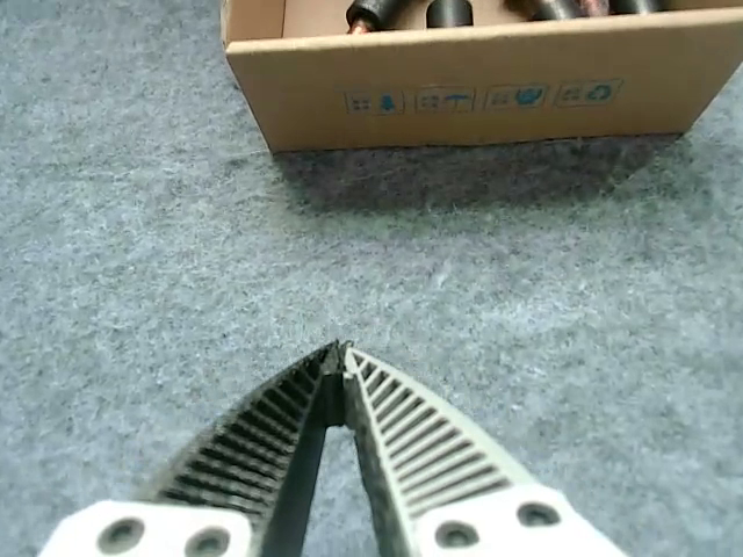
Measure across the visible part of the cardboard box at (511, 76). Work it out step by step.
True size: about 14.3 cm
Opposite edges: (236, 76), (729, 76)
Size in pixels = 729 - 236 = 493 px
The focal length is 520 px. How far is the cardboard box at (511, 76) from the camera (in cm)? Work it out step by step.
Distance from the camera = focal length * true size / size in pixels = 520 * 14.3 / 493 = 15.1 cm
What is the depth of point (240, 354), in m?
0.170
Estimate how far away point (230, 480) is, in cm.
8.5
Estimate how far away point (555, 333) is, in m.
0.162
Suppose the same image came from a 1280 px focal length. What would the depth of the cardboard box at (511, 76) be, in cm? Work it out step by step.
Distance from the camera = focal length * true size / size in pixels = 1280 * 14.3 / 493 = 37.1 cm
